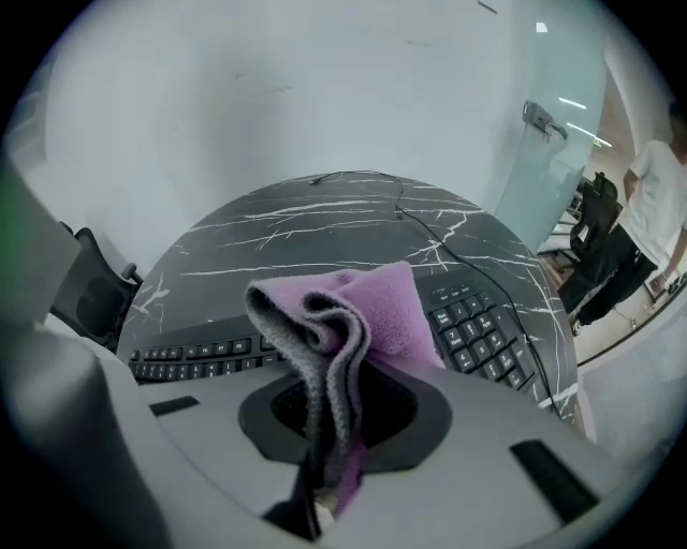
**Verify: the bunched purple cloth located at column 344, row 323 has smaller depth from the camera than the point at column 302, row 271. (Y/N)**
Y.

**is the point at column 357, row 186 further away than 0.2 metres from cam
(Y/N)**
Y.

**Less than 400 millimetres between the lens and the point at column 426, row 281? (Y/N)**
Y.

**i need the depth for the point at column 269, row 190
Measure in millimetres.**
427 millimetres.

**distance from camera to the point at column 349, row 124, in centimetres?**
37.7 centimetres.

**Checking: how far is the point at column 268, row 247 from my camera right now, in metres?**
0.241 metres.

